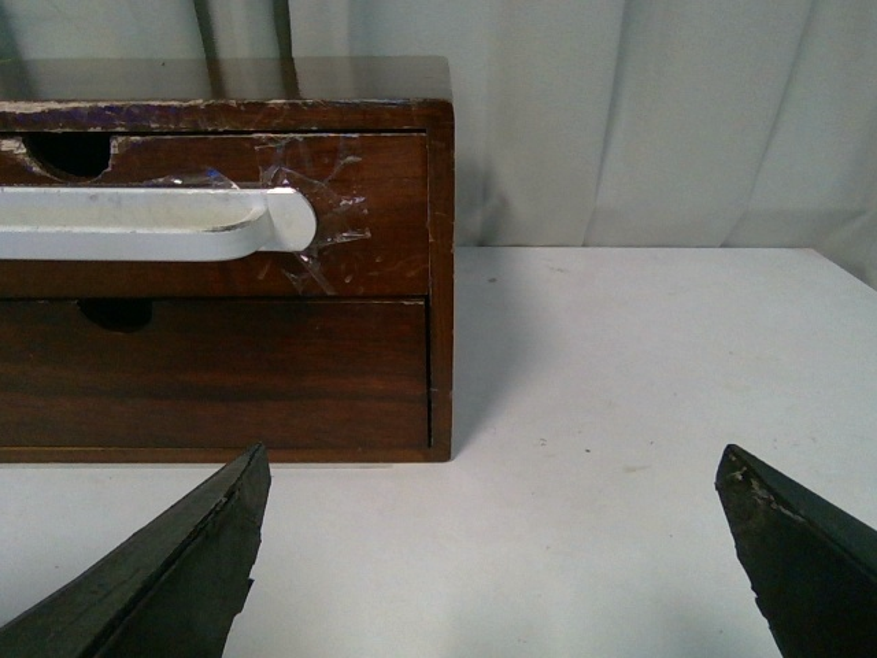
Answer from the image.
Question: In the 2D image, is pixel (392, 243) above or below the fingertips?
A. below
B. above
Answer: B

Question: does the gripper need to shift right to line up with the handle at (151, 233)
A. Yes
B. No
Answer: B

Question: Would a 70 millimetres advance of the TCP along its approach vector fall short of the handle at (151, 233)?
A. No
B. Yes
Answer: B

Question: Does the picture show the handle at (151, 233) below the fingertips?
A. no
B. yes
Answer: A

